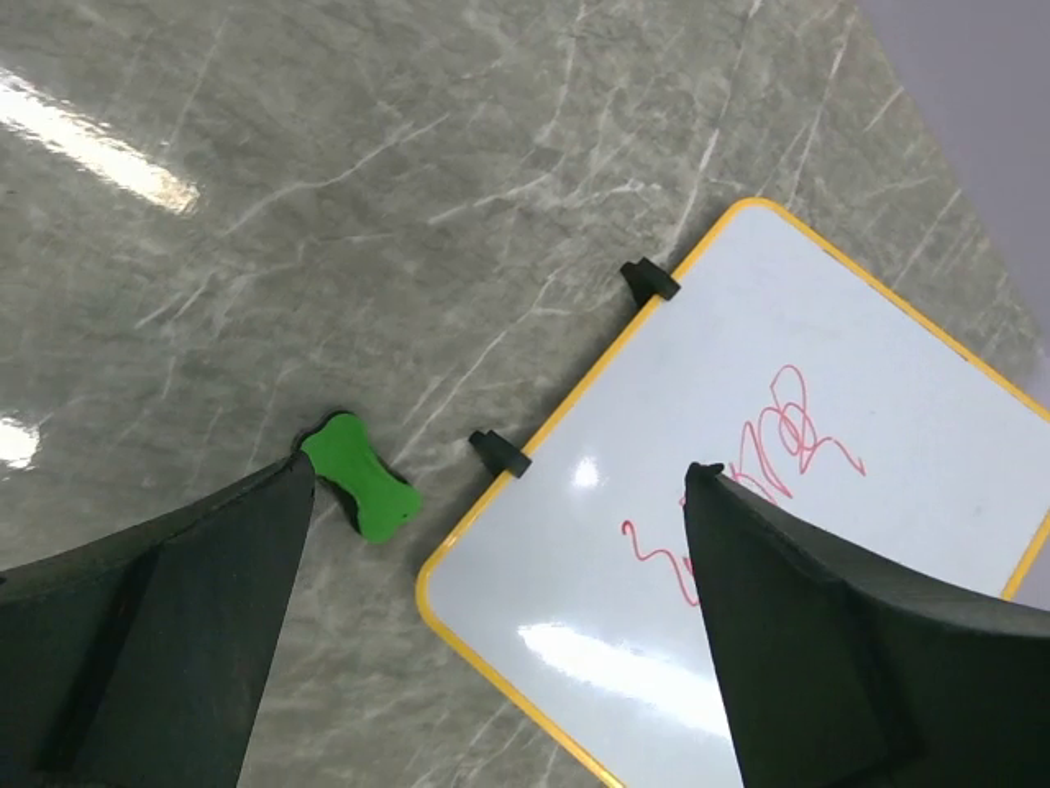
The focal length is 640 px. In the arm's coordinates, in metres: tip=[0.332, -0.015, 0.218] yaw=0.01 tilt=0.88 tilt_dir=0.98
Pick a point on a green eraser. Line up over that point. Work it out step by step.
Green eraser: pixel (384, 501)
Going straight down, the gripper lands at: (276, 366)
Gap right in the image ≈ 0.046 m
Gap up in the image ≈ -0.073 m
Image right, in the arm's axes = (cos(yaw), sin(yaw)) = (cos(0.01), sin(0.01)) = (1.000, 0.010)
Image up, in the arm's axes = (-sin(yaw), cos(yaw)) = (-0.010, 1.000)
Move = gap right × image right + gap up × image up = 0.046 × (1.000, 0.010) + (-0.073) × (-0.010, 1.000) = (0.047, -0.073) m
Target = tip + move = (0.332, -0.015) + (0.047, -0.073) = (0.379, -0.088) m
Length of the move = √(0.047² + (-0.073)²) = 0.087 m
Lined up before moving (within 0.02 m)? 0.087 ≥ 0.02, so no
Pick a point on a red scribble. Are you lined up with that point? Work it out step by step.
Red scribble: pixel (629, 526)
Going straight down, the gripper lands at: (276, 366)
Gap right in the image ≈ 0.174 m
Gap up in the image ≈ -0.097 m
Image right, in the arm's axes = (cos(yaw), sin(yaw)) = (cos(0.01), sin(0.01)) = (1.000, 0.010)
Image up, in the arm's axes = (-sin(yaw), cos(yaw)) = (-0.010, 1.000)
Move = gap right × image right + gap up × image up = 0.174 × (1.000, 0.010) + (-0.097) × (-0.010, 1.000) = (0.175, -0.095) m
Target = tip + move = (0.332, -0.015) + (0.175, -0.095) = (0.507, -0.110) m
Length of the move = √(0.175² + (-0.095)²) = 0.199 m
Lined up (within 0.02 m)? 0.199 ≥ 0.02, so no
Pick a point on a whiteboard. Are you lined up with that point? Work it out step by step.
Whiteboard: pixel (785, 370)
Going straight down, the gripper lands at: (276, 366)
Gap right in the image ≈ 0.283 m
Gap up in the image ≈ -0.011 m
Image right, in the arm's axes = (cos(yaw), sin(yaw)) = (cos(0.01), sin(0.01)) = (1.000, 0.010)
Image up, in the arm's axes = (-sin(yaw), cos(yaw)) = (-0.010, 1.000)
Move = gap right × image right + gap up × image up = 0.283 × (1.000, 0.010) + (-0.011) × (-0.010, 1.000) = (0.283, -0.008) m
Target = tip + move = (0.332, -0.015) + (0.283, -0.008) = (0.615, -0.023) m
Length of the move = √(0.283² + (-0.008)²) = 0.283 m
Lined up (within 0.02 m)? 0.283 ≥ 0.02, so no
